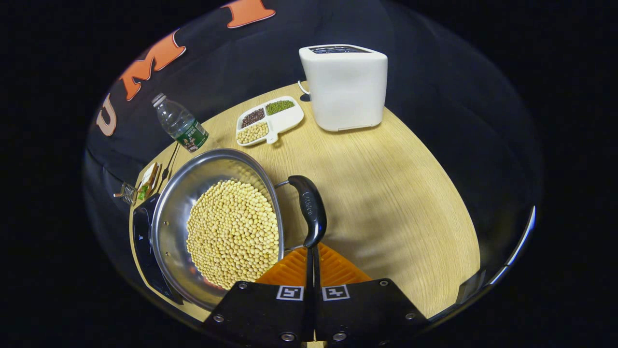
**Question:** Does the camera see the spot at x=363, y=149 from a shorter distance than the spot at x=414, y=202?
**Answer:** No

